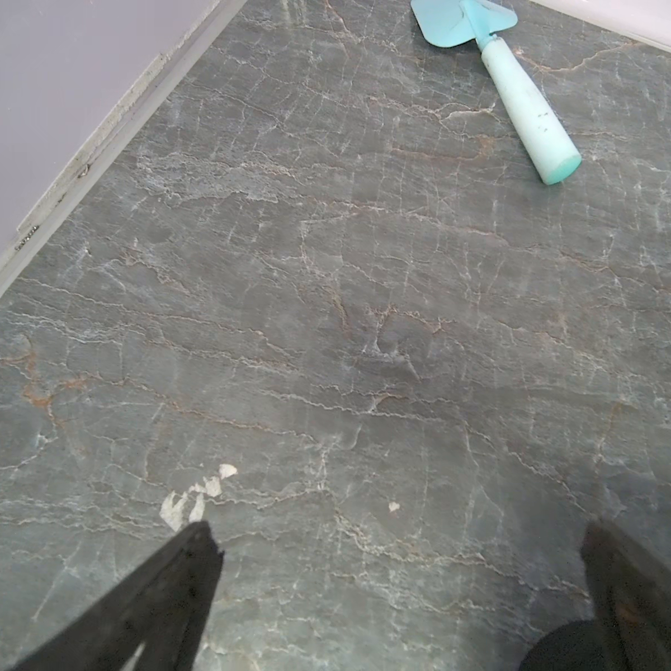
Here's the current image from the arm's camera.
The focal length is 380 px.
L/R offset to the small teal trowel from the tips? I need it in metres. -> right: 0.04
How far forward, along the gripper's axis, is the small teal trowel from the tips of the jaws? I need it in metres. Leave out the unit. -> 0.28
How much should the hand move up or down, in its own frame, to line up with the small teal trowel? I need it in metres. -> up: 0.15
